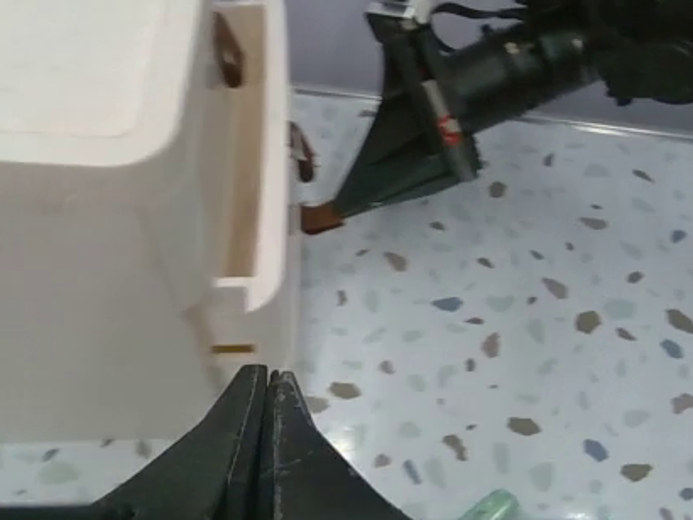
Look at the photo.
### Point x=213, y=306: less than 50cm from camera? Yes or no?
Yes.

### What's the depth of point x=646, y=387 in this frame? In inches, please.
17.8

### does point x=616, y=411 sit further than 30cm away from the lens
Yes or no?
Yes.

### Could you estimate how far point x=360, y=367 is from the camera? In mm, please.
460

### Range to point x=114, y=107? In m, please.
0.260

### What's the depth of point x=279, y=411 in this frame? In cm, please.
11.2

